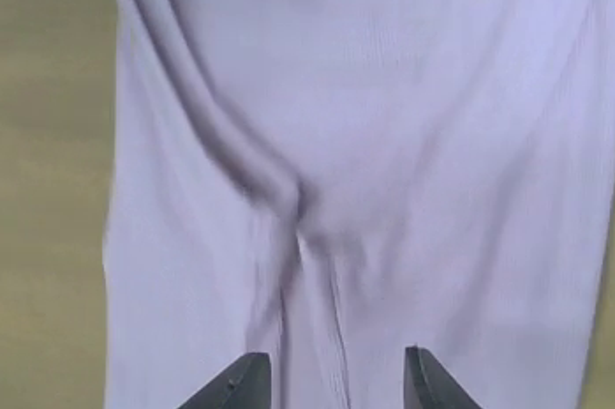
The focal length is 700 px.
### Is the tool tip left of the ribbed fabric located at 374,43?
yep

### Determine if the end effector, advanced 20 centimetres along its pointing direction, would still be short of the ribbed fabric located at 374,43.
nope

